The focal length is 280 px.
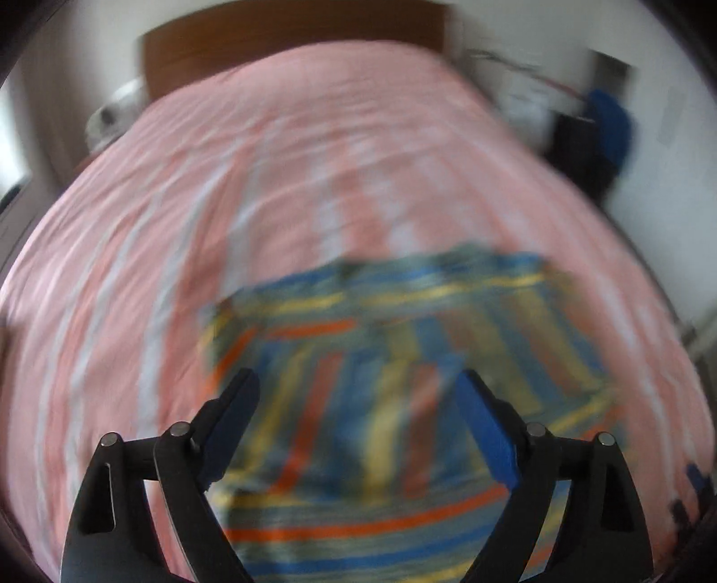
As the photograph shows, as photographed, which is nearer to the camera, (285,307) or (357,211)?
(285,307)

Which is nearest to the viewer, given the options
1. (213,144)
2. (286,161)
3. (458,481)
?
(458,481)

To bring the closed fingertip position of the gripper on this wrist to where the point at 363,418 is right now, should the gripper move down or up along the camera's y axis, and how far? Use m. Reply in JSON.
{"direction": "down", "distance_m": 0.054}

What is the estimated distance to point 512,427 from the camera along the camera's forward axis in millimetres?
69

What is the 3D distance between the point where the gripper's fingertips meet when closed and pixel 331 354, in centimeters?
9.7

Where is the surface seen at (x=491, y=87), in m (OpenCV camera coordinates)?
(0.766, -1.189, 1.097)

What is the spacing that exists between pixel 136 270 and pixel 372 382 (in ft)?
1.009

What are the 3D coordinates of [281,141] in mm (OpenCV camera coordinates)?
(-156, -324, 496)

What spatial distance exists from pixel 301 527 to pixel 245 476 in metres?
0.053

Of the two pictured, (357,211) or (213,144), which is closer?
(357,211)

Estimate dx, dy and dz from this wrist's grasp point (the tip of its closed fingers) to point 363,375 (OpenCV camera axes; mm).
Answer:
(6, 26, 82)

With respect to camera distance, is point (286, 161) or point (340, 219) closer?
point (340, 219)

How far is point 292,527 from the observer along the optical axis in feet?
0.445

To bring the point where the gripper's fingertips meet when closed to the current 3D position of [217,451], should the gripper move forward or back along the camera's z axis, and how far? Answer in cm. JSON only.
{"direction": "back", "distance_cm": 6.3}

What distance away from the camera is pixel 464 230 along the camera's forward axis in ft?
1.096

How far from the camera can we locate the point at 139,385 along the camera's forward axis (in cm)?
18.7

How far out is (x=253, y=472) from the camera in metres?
0.156

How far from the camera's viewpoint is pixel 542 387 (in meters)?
0.203

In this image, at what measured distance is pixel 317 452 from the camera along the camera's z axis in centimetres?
17.2

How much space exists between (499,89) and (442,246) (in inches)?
57.97

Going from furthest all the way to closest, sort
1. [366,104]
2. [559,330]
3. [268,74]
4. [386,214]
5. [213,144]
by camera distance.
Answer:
1. [268,74]
2. [366,104]
3. [213,144]
4. [386,214]
5. [559,330]

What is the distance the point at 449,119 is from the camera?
0.651 metres

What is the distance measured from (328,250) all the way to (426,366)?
0.525 feet

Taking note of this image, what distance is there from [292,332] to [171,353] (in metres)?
0.118

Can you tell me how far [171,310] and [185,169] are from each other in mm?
366

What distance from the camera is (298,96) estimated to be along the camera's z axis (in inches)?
30.21

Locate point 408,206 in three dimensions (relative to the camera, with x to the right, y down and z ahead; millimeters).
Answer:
(71, -123, 356)
